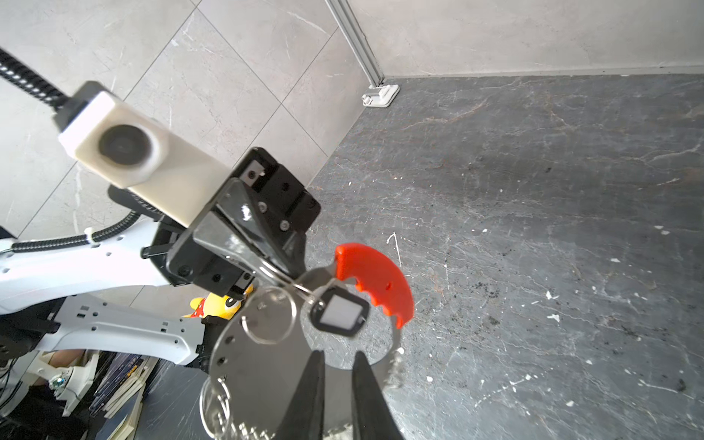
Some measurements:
**Find the depth of the surface at x=169, y=68. Answer in mm. Roughly is fine.**
approx. 530 millimeters

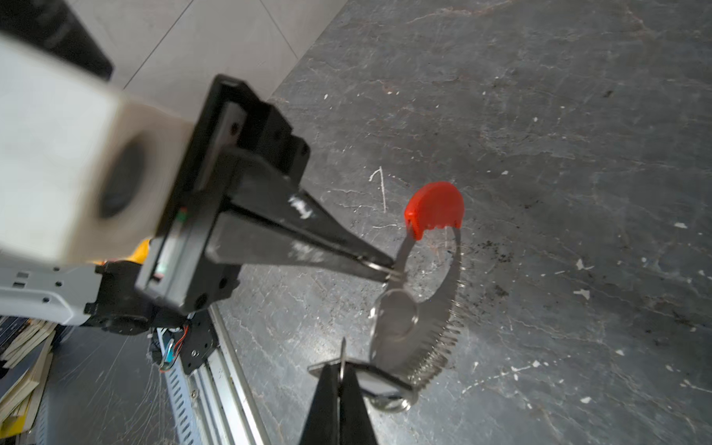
**Find the depth of the surface at x=495, y=125. Answer in mm. Roughly is fine.**
approx. 333 millimeters

